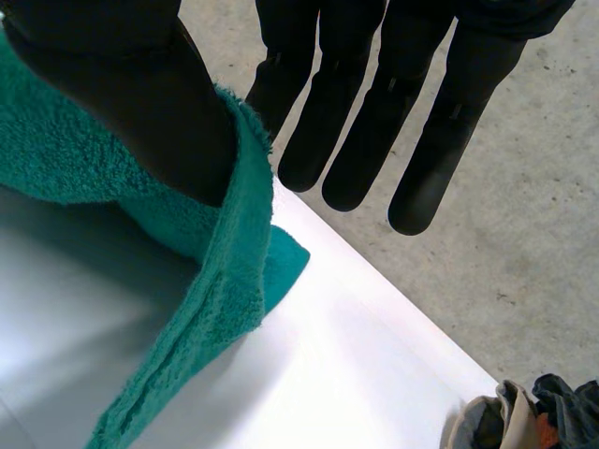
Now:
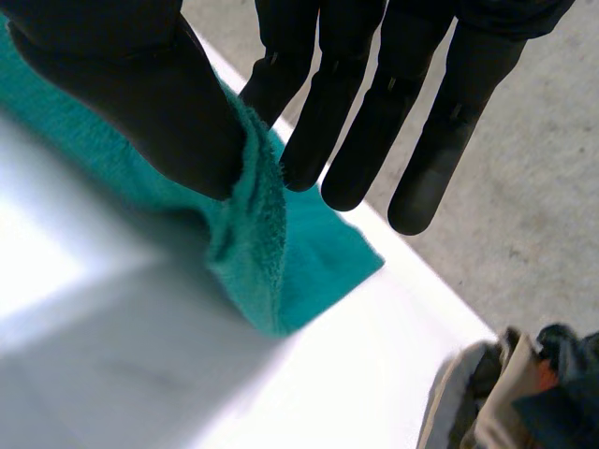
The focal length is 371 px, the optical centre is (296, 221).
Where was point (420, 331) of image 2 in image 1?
[422, 388]
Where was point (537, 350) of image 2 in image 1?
[534, 403]
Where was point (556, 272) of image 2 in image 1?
[542, 313]
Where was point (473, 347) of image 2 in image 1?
[474, 403]
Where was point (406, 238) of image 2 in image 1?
[398, 285]
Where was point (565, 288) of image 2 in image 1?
[552, 328]
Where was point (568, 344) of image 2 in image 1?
[563, 402]
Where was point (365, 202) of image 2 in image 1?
[356, 252]
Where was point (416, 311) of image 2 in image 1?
[417, 367]
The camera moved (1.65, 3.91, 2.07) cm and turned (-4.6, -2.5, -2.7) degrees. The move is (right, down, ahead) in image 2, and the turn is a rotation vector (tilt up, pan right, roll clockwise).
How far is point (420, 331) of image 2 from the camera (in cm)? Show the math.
Same point in image 1: (422, 388)
Lens distortion: small
With the camera's turn undone = (422, 388) rotated by (4.6, 2.5, 2.7) degrees = (429, 362)
Parallax in y = 362 - 331 = 31 px
Pixels from centre = 362 - 221 = 141 px
Depth = (focal length * move down - pixels from centre * move ahead) / parallax = (371 * 3.91 - 141 * 2.07) / 31 = (1450.61 - 291.87) / 31 = 1158.74 / 31 = 37.4 cm
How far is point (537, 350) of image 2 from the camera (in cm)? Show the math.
Same point in image 1: (534, 403)
Lens distortion: small
With the camera's turn undone = (534, 403) rotated by (4.6, 2.5, 2.7) degrees = (540, 383)
Parallax in y = 383 - 350 = 33 px
Pixels from centre = 383 - 221 = 162 px
Depth = (focal length * move down - pixels from centre * move ahead) / parallax = (371 * 3.91 - 162 * 2.07) / 33 = (1450.61 - 335.34) / 33 = 1115.27 / 33 = 33.8 cm
